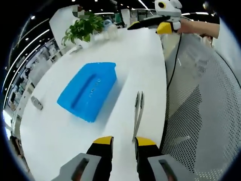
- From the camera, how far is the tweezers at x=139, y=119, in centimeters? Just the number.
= 16.6
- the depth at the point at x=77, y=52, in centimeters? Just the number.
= 53.9
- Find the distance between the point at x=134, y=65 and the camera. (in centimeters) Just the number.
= 27.2
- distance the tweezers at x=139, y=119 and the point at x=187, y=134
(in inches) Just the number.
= 4.6
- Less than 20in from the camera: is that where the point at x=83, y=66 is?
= Yes
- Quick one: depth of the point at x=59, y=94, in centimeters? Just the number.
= 25.3
